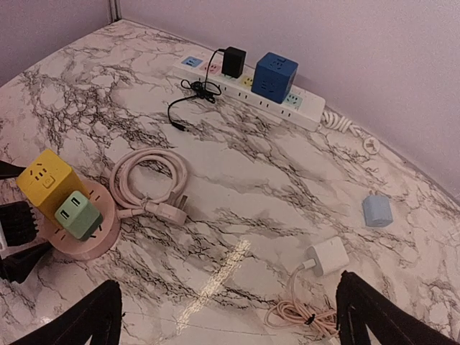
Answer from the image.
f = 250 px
Splitting the photo into two halves along a vertical line through the gripper, is the white power strip located at (302, 107) found in the right or left part?
A) left
B) right

B

Measured horizontally, which side edge of the photo is a longer distance from the teal socket block located at (77, 215): right or left?
A) left
B) right

B

If this photo were rotated 360 degrees, which side would the white power strip located at (302, 107) be on, right or left?
A) right
B) left

A

Which side of the teal socket block located at (77, 215), left or right from the camera's view, is nearer to the smaller adapter located at (233, 55) for a hand to reach in?
A) right
B) left

A

Picture a shutter sliding down over the image from the top. Which gets covered first: the teal socket block located at (77, 215) or the white power strip located at (302, 107)?
A) the white power strip
B) the teal socket block

A

Suppose the wrist-camera picture is spun 180 degrees. Of the smaller adapter located at (233, 55) or the white power strip located at (302, 107), which ends up closer to the image's bottom?
A) the white power strip
B) the smaller adapter

B

